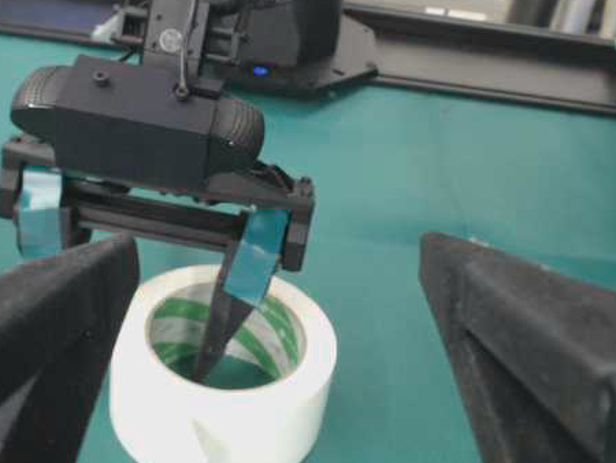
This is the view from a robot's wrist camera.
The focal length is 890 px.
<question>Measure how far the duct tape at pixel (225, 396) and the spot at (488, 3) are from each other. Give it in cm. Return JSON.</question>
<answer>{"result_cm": 106.6}</answer>
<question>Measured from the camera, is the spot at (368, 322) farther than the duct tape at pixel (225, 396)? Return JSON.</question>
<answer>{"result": true}</answer>
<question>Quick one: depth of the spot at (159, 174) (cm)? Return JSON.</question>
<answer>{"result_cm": 34.4}</answer>
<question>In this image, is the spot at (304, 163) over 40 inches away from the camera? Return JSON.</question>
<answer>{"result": false}</answer>
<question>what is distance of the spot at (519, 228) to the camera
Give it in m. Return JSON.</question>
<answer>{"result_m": 0.633}</answer>
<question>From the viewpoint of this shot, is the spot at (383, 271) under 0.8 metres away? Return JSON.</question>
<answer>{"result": true}</answer>
